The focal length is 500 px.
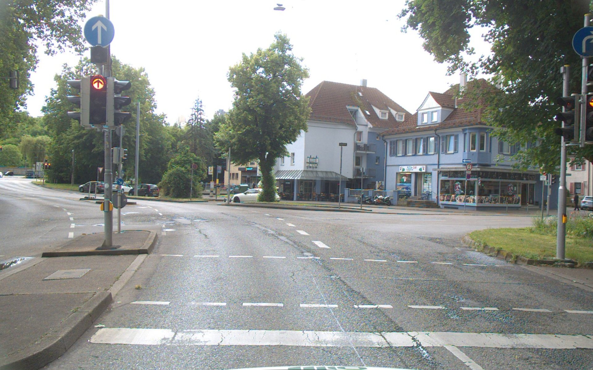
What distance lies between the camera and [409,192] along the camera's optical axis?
51.2m

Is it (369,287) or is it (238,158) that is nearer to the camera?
(369,287)

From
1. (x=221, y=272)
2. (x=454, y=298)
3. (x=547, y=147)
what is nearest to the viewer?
(x=454, y=298)

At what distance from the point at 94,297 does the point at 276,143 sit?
110ft

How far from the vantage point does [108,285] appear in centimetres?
708

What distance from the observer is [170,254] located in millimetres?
10243

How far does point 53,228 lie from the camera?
15.9 m

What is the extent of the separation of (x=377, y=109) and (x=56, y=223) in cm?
4967

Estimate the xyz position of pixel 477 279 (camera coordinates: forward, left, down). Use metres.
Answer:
(8.53, -3.01, 1.60)

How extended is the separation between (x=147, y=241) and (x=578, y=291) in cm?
873

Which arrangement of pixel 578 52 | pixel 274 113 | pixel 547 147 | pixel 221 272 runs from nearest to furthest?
pixel 221 272 → pixel 578 52 → pixel 547 147 → pixel 274 113

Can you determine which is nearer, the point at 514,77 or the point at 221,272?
the point at 221,272

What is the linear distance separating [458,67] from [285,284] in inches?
467

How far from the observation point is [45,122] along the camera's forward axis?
262 feet

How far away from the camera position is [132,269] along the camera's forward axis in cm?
825

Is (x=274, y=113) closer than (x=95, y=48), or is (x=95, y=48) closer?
(x=95, y=48)

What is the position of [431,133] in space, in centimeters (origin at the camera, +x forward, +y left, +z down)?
(4887, -1269, -449)

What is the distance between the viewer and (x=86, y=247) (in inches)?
418

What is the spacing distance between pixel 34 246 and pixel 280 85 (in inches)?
1031

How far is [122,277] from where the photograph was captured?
760cm

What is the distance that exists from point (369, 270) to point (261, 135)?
1126 inches

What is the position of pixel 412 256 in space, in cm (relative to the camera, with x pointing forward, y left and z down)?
(1109, -247, 159)

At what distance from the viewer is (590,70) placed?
14529 millimetres
